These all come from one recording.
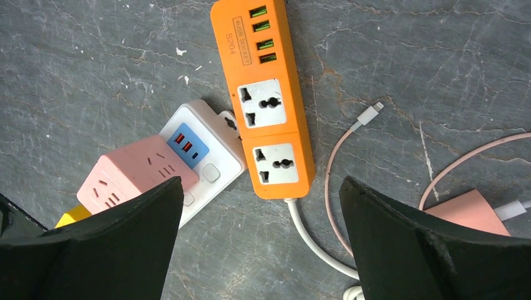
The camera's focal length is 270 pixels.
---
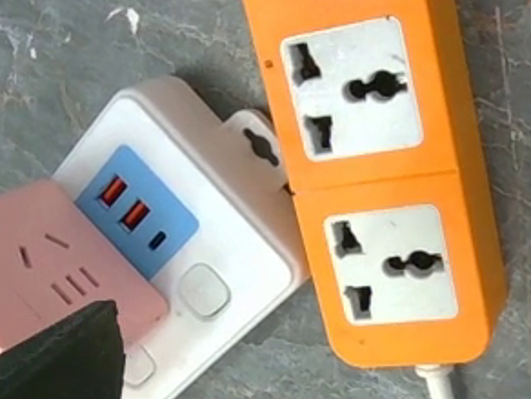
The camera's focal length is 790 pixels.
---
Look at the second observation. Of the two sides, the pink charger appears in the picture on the left.
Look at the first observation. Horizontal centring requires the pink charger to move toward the right.
